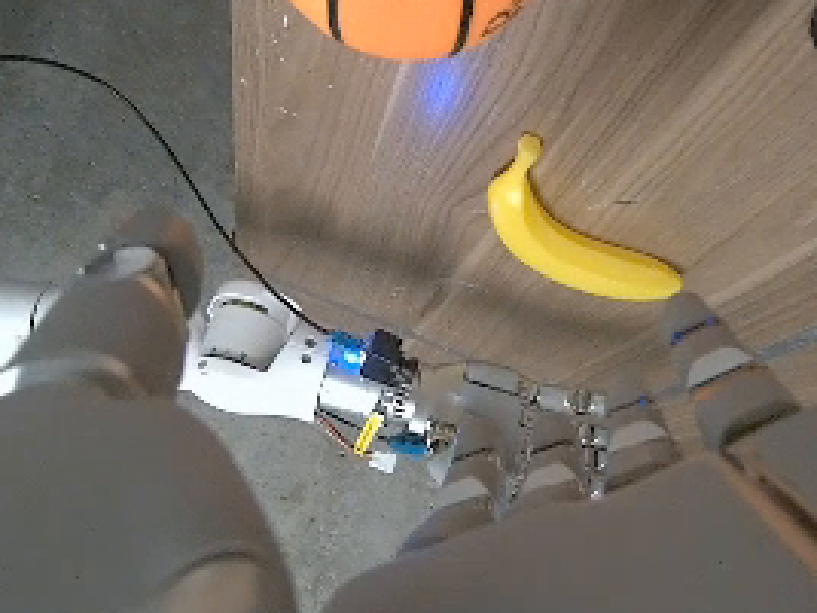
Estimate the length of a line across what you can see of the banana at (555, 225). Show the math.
Physical size ~ 13.2 cm
Edges: (504, 175), (632, 301)
Size in the image = sqrt((632 - 504)**2 + (301 - 175)**2) = 180 px
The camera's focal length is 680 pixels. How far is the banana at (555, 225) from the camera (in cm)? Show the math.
Distance from the camera = focal length * physical size / size in the image = 680 * 13.2 / 180 = 49.9 cm
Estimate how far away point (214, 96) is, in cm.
111.0
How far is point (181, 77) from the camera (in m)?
1.102
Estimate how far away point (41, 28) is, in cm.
106.6
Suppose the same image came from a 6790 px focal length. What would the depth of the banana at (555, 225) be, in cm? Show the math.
Distance from the camera = focal length * physical size / size in the image = 6790 * 13.2 / 180 = 497.9 cm
